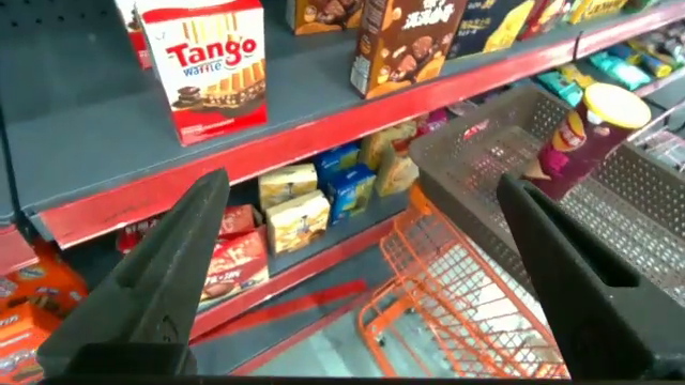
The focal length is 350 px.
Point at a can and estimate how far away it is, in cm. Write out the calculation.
Position in the image: (612, 113)
Edges: (565, 118), (603, 161)
Span in the image = √((603 - 565)² + (161 - 118)²) = 57 px
Real span ≈ 6.8 cm
Depth = focal length × real span / span in the image = 350 × 6.8 / 57 = 41.8 cm
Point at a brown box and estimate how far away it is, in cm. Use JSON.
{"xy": [408, 28], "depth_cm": 39.4}
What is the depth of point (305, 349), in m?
1.024
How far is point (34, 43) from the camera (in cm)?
40.7
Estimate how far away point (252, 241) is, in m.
0.625
